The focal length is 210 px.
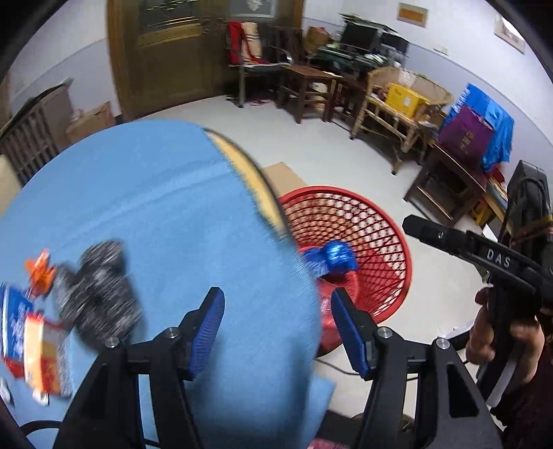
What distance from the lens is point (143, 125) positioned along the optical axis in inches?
14.38

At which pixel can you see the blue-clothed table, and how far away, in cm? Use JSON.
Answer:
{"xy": [166, 193], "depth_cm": 23.9}

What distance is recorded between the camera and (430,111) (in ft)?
3.37

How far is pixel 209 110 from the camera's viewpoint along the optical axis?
5.853ft

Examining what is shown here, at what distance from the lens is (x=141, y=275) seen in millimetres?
175

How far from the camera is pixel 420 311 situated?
78.1 centimetres

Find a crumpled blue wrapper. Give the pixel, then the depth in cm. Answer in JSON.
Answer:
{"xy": [334, 259], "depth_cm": 35.3}

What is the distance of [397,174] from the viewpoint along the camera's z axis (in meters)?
1.39

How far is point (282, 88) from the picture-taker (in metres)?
1.67

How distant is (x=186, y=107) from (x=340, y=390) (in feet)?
8.63

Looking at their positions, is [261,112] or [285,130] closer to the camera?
[285,130]

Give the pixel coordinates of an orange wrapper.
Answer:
(40, 273)

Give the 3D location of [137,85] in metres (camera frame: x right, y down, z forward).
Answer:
(-1.454, -1.604, 1.437)

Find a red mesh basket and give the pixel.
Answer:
[384, 221]

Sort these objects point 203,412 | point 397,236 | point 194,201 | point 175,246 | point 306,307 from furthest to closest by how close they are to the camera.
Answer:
point 397,236 → point 194,201 → point 175,246 → point 306,307 → point 203,412

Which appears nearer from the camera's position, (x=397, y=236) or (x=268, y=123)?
(x=397, y=236)

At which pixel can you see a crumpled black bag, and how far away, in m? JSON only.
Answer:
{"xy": [99, 294], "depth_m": 0.125}

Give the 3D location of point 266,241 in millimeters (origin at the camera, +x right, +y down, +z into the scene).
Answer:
(-9, 4, 209)

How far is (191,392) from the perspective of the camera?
123 millimetres

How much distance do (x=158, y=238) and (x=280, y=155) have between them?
129.3cm

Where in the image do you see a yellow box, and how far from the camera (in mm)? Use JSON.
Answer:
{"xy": [406, 98], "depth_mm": 1054}

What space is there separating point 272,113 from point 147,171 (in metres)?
1.85
